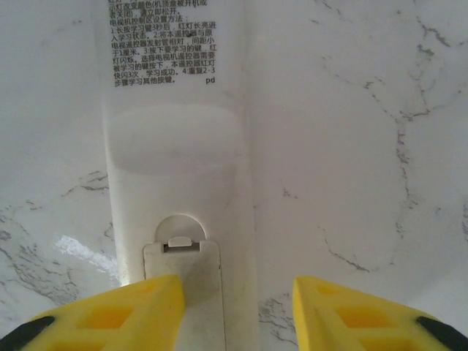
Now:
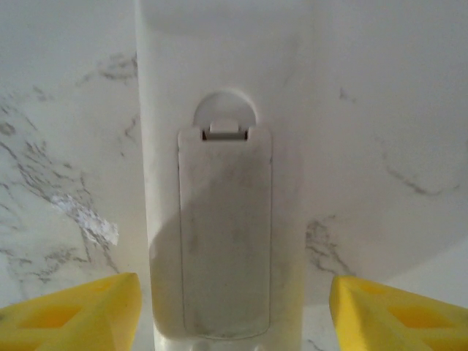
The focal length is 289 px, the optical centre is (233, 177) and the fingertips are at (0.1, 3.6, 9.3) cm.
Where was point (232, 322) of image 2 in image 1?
out of view
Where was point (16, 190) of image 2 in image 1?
[11, 286]
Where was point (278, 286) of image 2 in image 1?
out of view
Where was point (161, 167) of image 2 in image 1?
[131, 275]
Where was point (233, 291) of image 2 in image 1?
out of view
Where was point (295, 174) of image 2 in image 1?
[241, 275]
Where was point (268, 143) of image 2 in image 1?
[216, 253]
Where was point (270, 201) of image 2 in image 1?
[222, 300]
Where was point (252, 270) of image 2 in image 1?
out of view
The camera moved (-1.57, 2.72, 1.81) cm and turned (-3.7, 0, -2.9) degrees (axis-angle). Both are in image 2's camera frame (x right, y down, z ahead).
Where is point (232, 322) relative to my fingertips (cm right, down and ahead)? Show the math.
In image 1: out of view, so can't triangulate
Depth by eye ~ 8.3 cm
Right of the camera = (x - centre x) * depth / focal length = (232 - 233) * 8.3 / 289 = 0.0 cm
Down from the camera = (y - centre y) * depth / focal length = (322 - 177) * 8.3 / 289 = 4.2 cm
Offset = (right, down, depth) - fingertips = (0.0, 4.2, 8.3) - (0.1, 3.6, 9.3) = (-0.1, 0.6, -1.0) cm
Would the fingertips close on that exact spot? yes
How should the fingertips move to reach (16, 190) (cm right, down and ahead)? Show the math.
In image 1: (11, 286)
Lens distortion: small
With the camera's turn undone = (11, 286) rotated by (3.7, 0, 2.9) degrees = (11, 254)
Disparity in y = 254 - 190 = 64 px
Pixels from centre = 254 - 177 = 77 px
Depth = (focal length * move down - pixels from centre * move ahead) / disparity = (289 * 2.72 - 77 * 1.81) / 64 = (786.08 - 139.37) / 64 = 646.71 / 64 = 10.1 cm
Right of the camera = (x - centre x) * depth / focal length = (16 - 233) * 10.1 / 289 = -7.6 cm
Down from the camera = (y - centre y) * depth / focal length = (190 - 177) * 10.1 / 289 = 0.5 cm
Offset = (right, down, depth) - fingertips = (-7.6, 0.5, 10.1) - (0.1, 3.6, 9.3) = (-7.7, -3.1, 0.8) cm
Would the fingertips close on that exact spot? no
